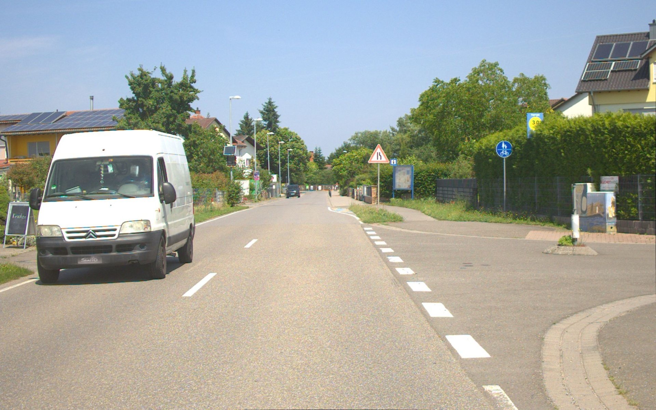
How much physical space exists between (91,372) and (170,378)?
0.71 metres

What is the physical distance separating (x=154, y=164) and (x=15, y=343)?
9.34m

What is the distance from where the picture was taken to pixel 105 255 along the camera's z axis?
1855 cm

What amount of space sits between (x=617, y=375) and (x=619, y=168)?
83.0 ft

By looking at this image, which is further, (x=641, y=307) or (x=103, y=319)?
(x=641, y=307)

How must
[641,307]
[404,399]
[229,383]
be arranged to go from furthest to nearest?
1. [641,307]
2. [229,383]
3. [404,399]

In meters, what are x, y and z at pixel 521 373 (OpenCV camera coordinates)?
(1.55, 1.36, 9.31)

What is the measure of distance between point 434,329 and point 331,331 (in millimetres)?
1071

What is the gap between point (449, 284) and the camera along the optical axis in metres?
17.2

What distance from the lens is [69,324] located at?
41.2 feet

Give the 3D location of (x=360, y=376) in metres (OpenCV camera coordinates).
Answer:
(0.27, 1.36, 9.10)

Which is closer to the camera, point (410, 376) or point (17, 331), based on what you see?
point (410, 376)

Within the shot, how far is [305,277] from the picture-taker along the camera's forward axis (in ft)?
60.2

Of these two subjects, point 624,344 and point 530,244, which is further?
point 530,244

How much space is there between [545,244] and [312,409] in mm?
20920

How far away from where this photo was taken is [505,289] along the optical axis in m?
16.5

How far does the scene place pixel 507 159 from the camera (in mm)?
46686

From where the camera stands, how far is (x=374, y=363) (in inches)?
386

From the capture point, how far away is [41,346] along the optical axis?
10814mm

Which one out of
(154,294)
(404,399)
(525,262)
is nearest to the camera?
(404,399)

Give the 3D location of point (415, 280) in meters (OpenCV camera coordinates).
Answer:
(1.37, 1.20, 17.76)

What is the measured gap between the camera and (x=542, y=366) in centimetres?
959

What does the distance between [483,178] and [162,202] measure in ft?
124
